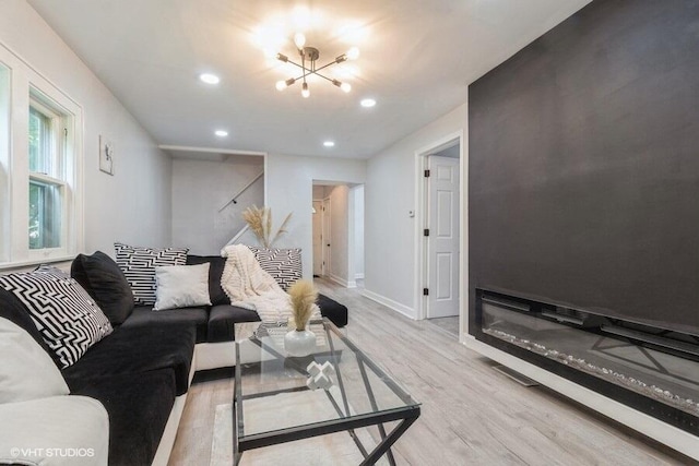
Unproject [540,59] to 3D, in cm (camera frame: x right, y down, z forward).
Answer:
(131, -119, 218)

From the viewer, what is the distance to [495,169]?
103 inches

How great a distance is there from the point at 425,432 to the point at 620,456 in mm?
922

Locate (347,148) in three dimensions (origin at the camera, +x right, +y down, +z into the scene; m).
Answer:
(-0.03, -1.31, 4.96)

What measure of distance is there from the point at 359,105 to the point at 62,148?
8.24ft

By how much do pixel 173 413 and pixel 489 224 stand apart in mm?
2501

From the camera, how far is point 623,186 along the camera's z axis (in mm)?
1693

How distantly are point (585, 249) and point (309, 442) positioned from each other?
190 centimetres

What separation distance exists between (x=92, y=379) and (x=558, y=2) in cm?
303

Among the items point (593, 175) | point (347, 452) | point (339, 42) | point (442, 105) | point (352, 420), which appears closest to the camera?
point (352, 420)

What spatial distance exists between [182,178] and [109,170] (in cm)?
297

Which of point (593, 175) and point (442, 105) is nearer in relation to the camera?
point (593, 175)

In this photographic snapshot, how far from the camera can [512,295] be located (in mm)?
2377

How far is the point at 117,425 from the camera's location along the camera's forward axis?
103cm

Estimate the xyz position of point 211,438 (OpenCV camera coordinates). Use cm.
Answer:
(-72, 107, 166)

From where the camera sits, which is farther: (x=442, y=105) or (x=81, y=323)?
(x=442, y=105)

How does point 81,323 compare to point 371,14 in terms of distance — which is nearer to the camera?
point 81,323

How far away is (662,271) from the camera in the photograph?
5.01 ft

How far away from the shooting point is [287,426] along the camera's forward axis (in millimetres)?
1086

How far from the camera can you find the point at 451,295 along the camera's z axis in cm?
419

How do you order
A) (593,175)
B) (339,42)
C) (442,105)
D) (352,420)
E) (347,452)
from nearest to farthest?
(352,420) < (347,452) < (593,175) < (339,42) < (442,105)

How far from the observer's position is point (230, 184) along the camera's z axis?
6.07 m

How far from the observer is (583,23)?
189 cm
